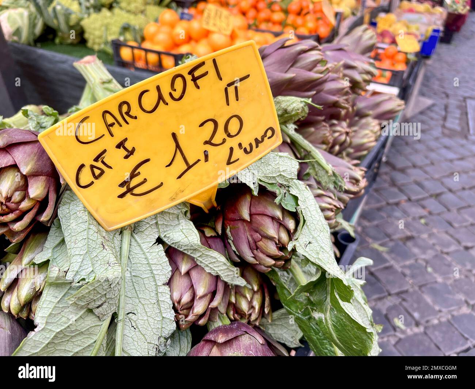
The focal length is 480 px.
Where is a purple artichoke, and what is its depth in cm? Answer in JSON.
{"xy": [196, 284], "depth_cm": 44.6}
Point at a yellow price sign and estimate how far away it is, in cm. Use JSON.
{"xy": [167, 136], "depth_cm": 42.1}
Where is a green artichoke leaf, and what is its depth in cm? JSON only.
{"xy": [147, 293], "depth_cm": 44.0}
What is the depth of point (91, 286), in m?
0.400
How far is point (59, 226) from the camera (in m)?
0.440
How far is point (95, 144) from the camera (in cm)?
40.4
